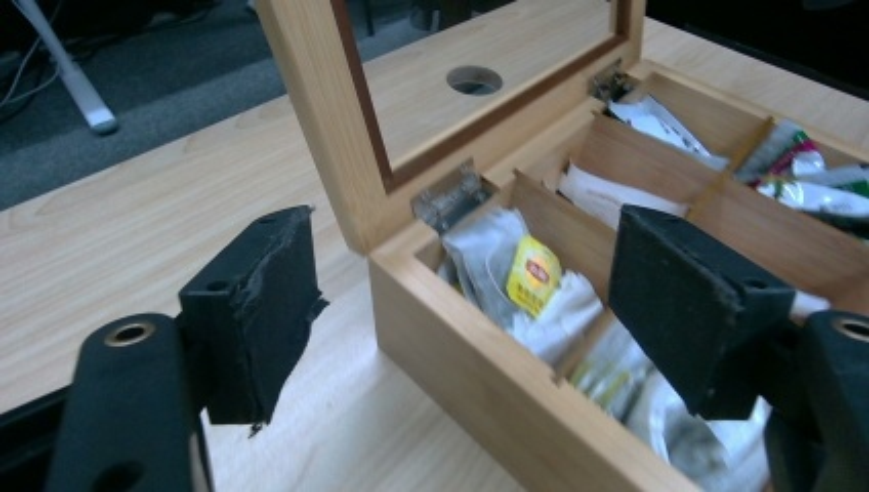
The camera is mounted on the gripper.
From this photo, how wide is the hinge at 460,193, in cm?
Just about 1.7 cm.
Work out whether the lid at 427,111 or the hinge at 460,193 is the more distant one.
The lid, I'd say.
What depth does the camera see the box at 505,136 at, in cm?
20.9 cm from the camera.
